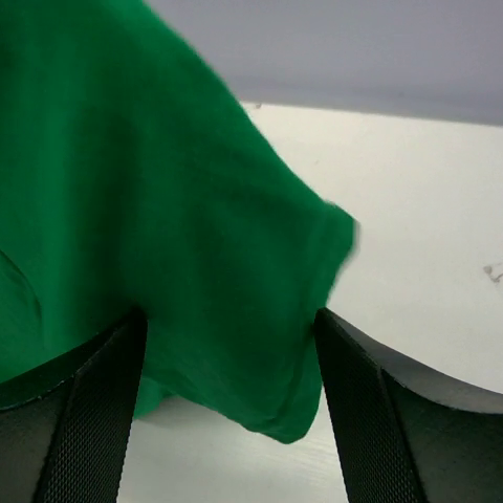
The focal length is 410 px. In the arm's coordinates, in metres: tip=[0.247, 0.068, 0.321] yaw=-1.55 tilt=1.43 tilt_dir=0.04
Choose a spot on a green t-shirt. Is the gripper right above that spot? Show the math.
Green t-shirt: at (83, 177)
Going straight down, the gripper lands at: (230, 307)
Offset right in the image ≈ -0.038 m
Offset up in the image ≈ 0.021 m
Image right, in the arm's axes = (cos(yaw), sin(yaw)) = (cos(-1.55), sin(-1.55)) = (0.021, -1.000)
Image up, in the arm's axes = (-sin(yaw), cos(yaw)) = (1.000, 0.021)
Move = offset right · image right + offset up · image up = -0.038 · (0.021, -1.000) + 0.021 · (1.000, 0.021) = (0.020, 0.038) m
Target = tip + move = (0.247, 0.068) + (0.020, 0.038) = (0.267, 0.106) m
Distance to move = √(0.020² + 0.038²) = 0.043 m
Lined up (within 0.02 m)? 0.043 ≥ 0.02, so no
